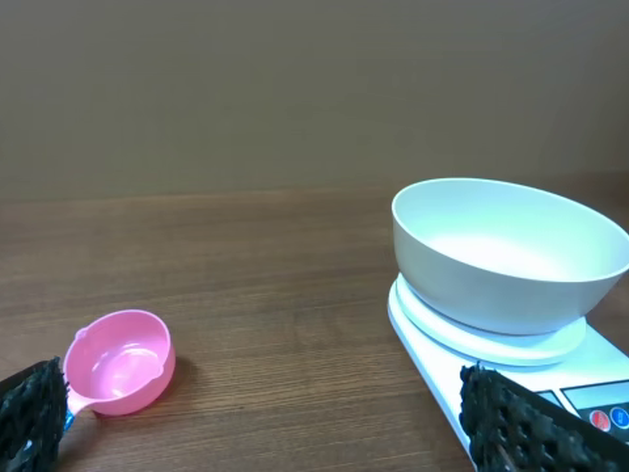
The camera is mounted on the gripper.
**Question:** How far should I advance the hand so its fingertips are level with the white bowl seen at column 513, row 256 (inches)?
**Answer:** 10 in

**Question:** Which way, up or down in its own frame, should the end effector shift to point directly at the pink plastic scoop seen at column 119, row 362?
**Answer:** down

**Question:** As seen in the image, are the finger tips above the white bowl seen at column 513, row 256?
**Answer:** no

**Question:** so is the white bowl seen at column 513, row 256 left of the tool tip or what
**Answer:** no

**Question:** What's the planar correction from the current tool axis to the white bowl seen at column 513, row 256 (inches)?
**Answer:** 9 in right, 4 in down

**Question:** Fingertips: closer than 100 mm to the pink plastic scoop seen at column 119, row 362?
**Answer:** no

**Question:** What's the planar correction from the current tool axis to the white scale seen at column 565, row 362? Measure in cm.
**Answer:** 21 cm right, 14 cm down

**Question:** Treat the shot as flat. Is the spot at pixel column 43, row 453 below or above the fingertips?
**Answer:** below

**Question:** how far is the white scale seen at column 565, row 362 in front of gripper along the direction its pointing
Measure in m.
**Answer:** 0.16 m

